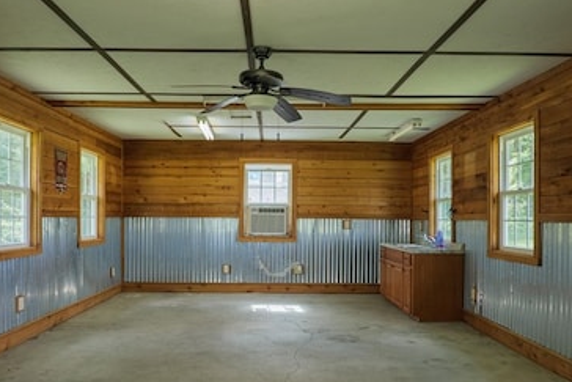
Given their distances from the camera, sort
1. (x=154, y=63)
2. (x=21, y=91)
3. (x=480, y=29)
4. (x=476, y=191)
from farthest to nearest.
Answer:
(x=476, y=191), (x=21, y=91), (x=154, y=63), (x=480, y=29)

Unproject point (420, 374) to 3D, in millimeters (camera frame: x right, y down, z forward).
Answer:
(1095, 1510, 3711)

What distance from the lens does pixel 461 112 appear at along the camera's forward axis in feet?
18.7

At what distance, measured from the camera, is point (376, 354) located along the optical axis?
4268 mm

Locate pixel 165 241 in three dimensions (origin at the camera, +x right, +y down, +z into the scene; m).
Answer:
(-2.06, 0.88, 7.76)

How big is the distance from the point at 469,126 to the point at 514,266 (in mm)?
1925

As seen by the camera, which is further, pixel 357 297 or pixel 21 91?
pixel 357 297

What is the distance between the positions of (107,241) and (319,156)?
12.2 ft

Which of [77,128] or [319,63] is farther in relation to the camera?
[77,128]

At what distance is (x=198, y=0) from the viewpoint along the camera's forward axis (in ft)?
8.87

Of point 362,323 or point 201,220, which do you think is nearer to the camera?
point 362,323

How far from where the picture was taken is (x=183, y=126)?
21.6 ft

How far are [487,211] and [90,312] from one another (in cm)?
513

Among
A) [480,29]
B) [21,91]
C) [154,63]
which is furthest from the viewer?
[21,91]

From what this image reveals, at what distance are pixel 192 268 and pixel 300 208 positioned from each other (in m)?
2.11

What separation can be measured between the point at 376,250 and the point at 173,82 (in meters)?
4.84

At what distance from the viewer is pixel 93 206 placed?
6.81 meters

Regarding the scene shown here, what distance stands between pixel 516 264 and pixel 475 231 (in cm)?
100

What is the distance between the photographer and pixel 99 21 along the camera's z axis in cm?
299

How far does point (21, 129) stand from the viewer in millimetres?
4782

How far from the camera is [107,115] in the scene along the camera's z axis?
5.88 meters

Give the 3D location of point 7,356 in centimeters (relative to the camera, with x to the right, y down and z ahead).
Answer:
(-255, 151, 404)

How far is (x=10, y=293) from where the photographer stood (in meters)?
4.34
